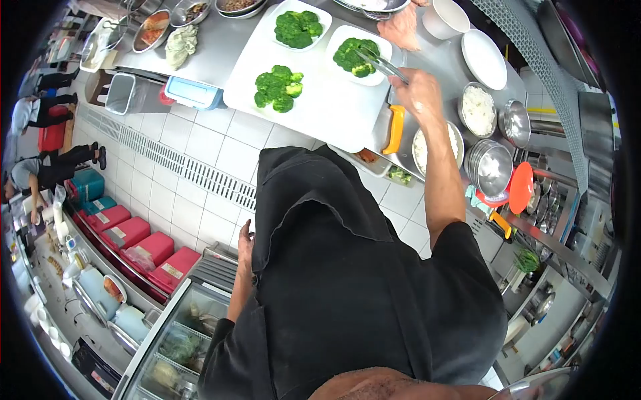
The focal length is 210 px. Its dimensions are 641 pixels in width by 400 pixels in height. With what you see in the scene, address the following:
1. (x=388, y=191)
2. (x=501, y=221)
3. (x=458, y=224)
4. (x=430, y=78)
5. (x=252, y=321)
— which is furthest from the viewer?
(x=388, y=191)

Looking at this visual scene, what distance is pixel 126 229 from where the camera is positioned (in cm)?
124.3

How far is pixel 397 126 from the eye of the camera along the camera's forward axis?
0.484 metres

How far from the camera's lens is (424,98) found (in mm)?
271

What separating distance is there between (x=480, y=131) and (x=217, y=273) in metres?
1.613

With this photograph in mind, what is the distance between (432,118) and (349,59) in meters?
0.247

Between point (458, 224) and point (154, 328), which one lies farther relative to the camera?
point (154, 328)

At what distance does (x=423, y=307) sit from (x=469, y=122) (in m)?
0.536

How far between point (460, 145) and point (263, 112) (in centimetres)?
52.6

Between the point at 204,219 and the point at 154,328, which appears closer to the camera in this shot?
the point at 154,328

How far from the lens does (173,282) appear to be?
44.92 inches

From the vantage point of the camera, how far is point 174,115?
1251 mm

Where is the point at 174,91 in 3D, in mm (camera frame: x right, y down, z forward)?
(-770, -586, 814)

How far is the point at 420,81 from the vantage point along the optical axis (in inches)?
10.34

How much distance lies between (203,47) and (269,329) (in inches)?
28.27

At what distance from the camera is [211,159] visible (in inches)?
53.93

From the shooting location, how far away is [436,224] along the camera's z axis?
341 mm

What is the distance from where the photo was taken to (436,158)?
29.6cm

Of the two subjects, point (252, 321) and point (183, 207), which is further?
point (183, 207)

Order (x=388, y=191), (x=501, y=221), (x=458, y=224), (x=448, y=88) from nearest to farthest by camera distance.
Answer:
(x=458, y=224) → (x=448, y=88) → (x=501, y=221) → (x=388, y=191)

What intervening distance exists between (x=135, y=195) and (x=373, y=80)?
84.13 inches

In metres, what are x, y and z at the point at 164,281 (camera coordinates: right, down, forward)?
(-1.073, 0.592, 1.086)

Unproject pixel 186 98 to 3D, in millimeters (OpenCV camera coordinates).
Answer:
(-672, -524, 824)
